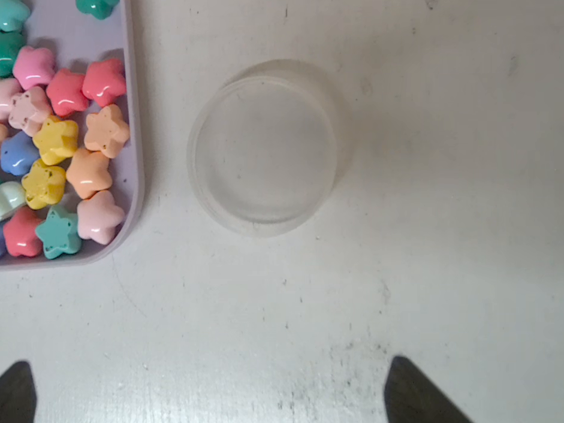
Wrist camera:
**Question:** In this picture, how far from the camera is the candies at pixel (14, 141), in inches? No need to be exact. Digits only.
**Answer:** 7

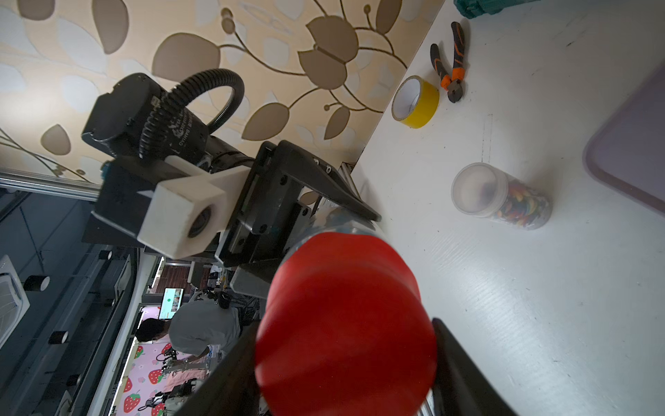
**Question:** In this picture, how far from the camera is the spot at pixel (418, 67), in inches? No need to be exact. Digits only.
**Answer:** 22

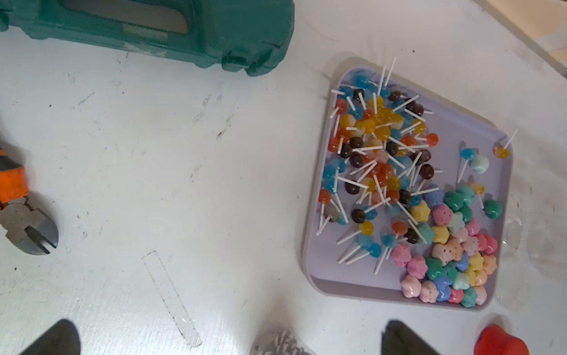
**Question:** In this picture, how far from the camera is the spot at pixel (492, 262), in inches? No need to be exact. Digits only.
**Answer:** 18

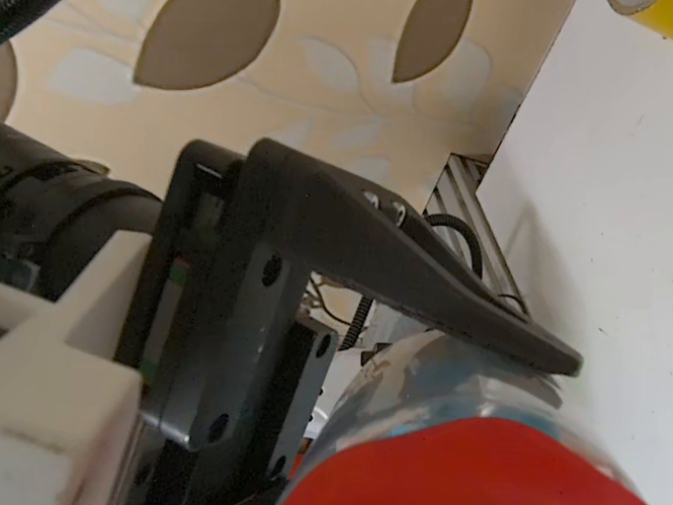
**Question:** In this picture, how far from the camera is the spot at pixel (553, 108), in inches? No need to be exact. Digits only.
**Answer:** 24

